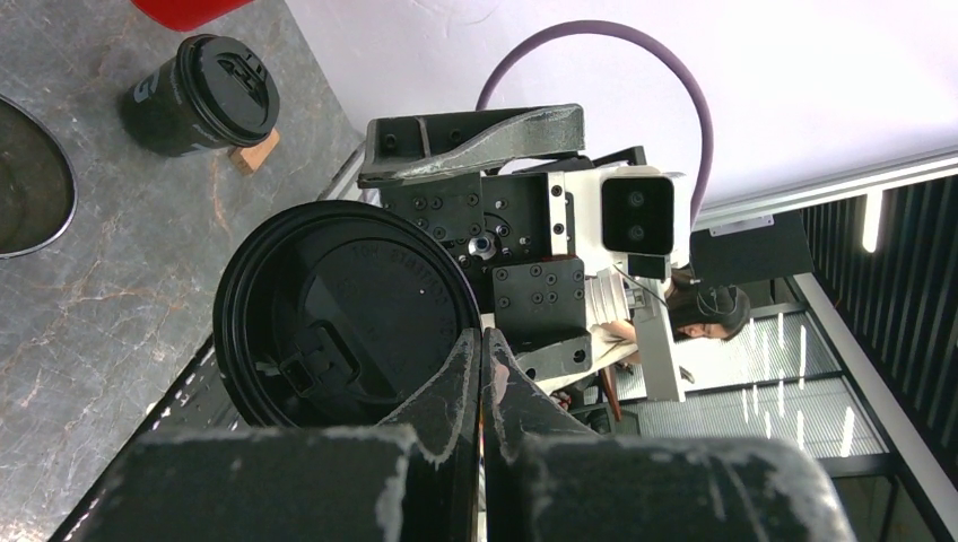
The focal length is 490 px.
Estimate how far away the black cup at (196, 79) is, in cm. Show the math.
Real size ≈ 8.5 cm
Endpoints: (190, 37), (206, 150)
Apparent size = √((206 - 190)² + (150 - 37)²) = 114 px
Depth = focal length · real size / apparent size = 490 · 8.5 / 114 = 36.5 cm
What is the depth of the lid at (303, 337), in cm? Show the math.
Real size ≈ 8.6 cm
Endpoints: (232, 400), (423, 233)
Apparent size = √((423 - 232)² + (400 - 233)²) = 254 px
Depth = focal length · real size / apparent size = 490 · 8.6 / 254 = 16.6 cm
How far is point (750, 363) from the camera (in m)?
4.350
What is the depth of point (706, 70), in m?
0.691
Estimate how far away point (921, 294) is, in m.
3.128
